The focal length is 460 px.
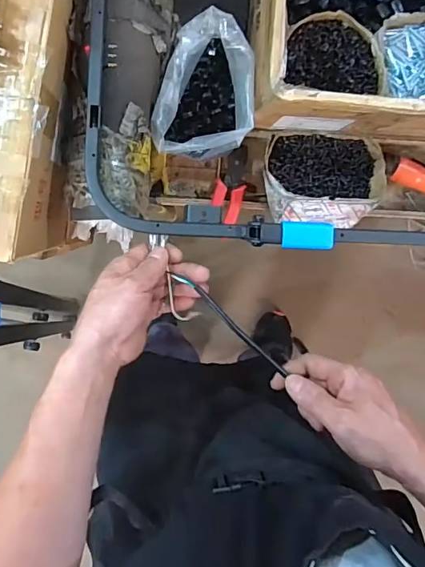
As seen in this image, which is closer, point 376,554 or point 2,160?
point 376,554

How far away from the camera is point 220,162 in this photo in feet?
2.47

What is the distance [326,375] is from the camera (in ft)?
1.68

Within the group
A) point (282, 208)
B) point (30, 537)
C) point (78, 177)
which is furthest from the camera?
point (282, 208)

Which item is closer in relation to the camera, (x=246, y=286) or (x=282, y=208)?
(x=282, y=208)

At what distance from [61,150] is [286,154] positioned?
1.125 ft

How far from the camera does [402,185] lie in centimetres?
77.5

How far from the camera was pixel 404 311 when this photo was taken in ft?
5.16

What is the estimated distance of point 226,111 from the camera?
0.64 meters

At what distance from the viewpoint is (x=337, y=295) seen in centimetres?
154.6

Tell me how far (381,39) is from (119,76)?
0.40 metres

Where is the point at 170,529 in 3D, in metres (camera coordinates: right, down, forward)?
(-0.043, 0.213, 0.456)

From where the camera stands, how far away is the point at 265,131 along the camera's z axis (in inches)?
27.83

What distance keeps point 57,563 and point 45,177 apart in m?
0.37

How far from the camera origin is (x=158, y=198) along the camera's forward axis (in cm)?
72.1

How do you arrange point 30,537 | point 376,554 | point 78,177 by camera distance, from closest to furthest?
point 376,554
point 30,537
point 78,177

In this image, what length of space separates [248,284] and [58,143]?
98.3cm

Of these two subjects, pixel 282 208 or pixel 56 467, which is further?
pixel 282 208

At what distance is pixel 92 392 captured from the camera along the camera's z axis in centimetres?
44.1

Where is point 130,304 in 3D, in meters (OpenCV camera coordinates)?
(-0.082, 0.015, 0.449)

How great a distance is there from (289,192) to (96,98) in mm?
318

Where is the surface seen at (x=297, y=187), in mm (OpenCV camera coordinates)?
(125, -154, 702)

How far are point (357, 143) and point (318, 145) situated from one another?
2.35 inches
